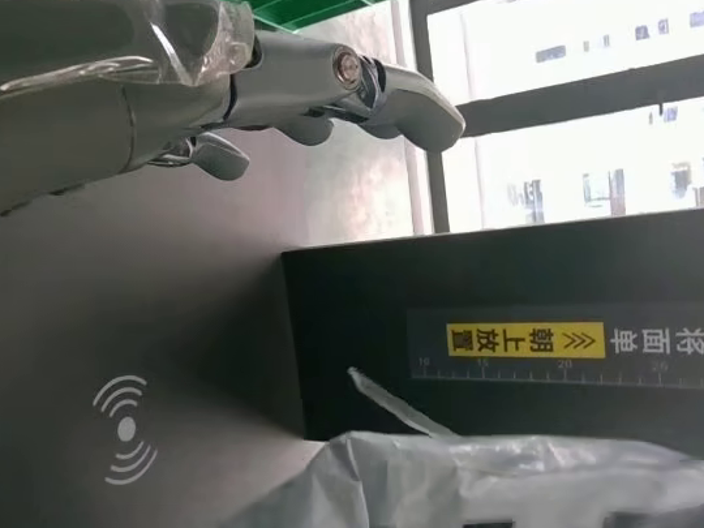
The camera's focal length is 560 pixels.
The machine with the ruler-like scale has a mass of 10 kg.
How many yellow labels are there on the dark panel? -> There is one yellow label.
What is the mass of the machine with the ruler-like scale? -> The machine has a mass of 10 kg.
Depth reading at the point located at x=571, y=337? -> 0.324 m
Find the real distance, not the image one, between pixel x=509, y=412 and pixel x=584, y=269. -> 0.097 m
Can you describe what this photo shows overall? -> A grey robotic hand with jointed fingers reaches in from the upper left, partly wrapped in clear plastic. Below it is a dark machine surface with a yellow label, a ruler-like scale and a pale wave symbol, and crumpled plastic lies along the bottom edge. Bright windows look out on a pale building.
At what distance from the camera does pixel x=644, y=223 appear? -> 0.304 m
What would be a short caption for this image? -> Robotic hand above a dark machine by a window
